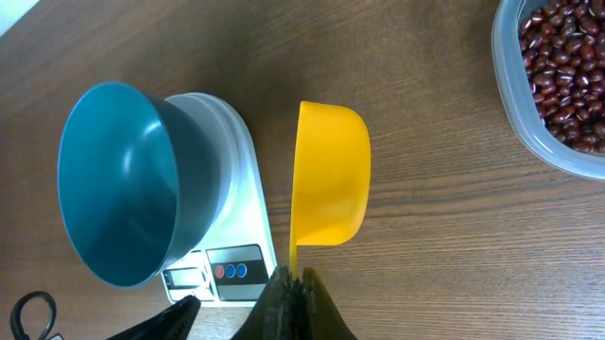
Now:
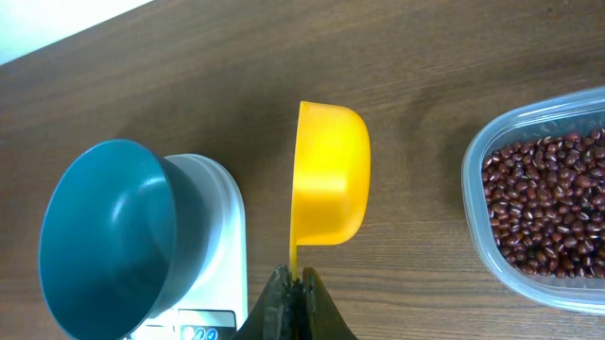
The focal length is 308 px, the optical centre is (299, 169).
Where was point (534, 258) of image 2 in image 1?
[591, 133]
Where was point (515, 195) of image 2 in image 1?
[565, 58]
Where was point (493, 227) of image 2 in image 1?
[537, 104]
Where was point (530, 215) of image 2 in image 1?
[586, 81]
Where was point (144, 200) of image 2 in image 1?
[150, 146]
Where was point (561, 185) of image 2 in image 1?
out of view
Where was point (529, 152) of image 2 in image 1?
[584, 1]
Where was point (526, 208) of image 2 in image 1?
[579, 73]
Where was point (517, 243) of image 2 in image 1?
[568, 118]
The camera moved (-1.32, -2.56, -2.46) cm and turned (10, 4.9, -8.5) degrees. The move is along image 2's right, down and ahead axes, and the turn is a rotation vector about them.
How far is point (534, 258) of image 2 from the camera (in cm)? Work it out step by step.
In image 1: (591, 133)
Lens distortion: small
Without the rotation = (591, 133) rotated by (-10, -4.9, 8.5) degrees = (544, 226)
Disparity in y = 226 - 258 = -32 px
Pixels from centre = 226 - 169 = 57 px
Depth = (focal length * move down - pixels from centre * move ahead) / disparity = (308 * (-2.56) - 57 * (-2.46)) / (-32) = (-788.48 - (-140.22)) / (-32) = -648.26 / (-32) = 20.3 cm
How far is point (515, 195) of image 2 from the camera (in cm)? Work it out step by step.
In image 1: (565, 58)
Lens distortion: small
Without the rotation = (565, 58) rotated by (-10, -4.9, 8.5) degrees = (522, 155)
Disparity in y = 155 - 195 = -40 px
Pixels from centre = 155 - 169 = -14 px
Depth = (focal length * move down - pixels from centre * move ahead) / disparity = (308 * (-2.56) - (-14) * (-2.46)) / (-40) = (-788.48 - 34.44) / (-40) = -822.92 / (-40) = 20.6 cm
